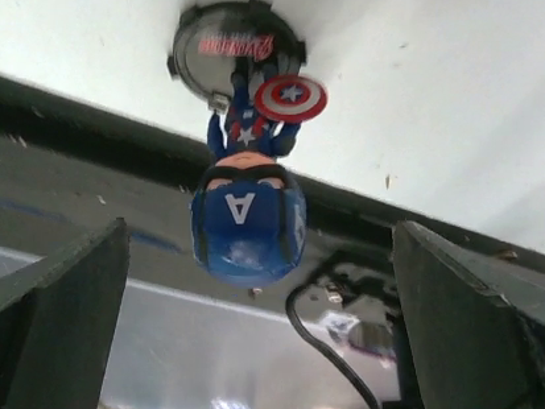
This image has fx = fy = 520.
more distant of the surface at column 34, row 17 / the surface at column 157, row 178:
the surface at column 157, row 178
the surface at column 11, row 314 distance from the surface at column 103, row 67:
7 inches
the surface at column 103, row 67 camera range:
9 inches
the surface at column 520, row 124 vs the surface at column 190, row 253 nearer camera:
the surface at column 520, row 124
